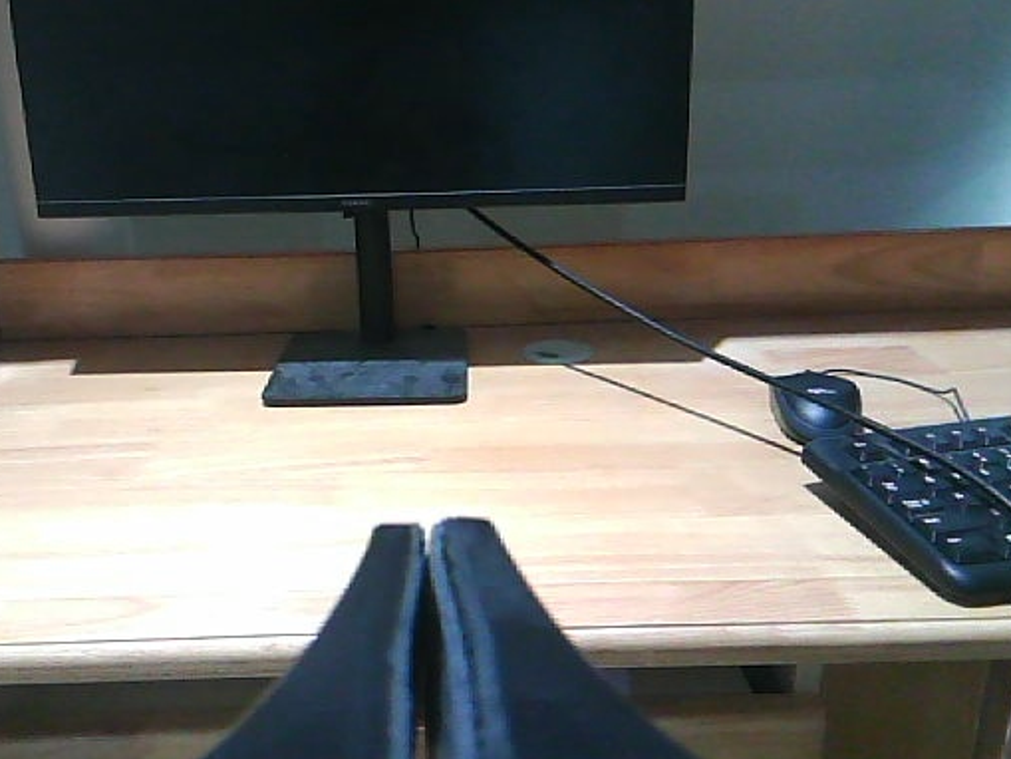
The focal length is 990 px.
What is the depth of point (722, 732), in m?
0.55
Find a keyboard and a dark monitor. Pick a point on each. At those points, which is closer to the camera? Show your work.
Keyboard: pixel (958, 509), depth ~ 57.3 cm
Dark monitor: pixel (352, 50), depth ~ 79.1 cm
Depths: 57.3 < 79.1
Answer: keyboard
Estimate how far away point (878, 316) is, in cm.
99.7
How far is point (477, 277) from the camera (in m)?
1.00
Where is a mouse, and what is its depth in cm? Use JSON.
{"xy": [815, 400], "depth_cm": 69.2}
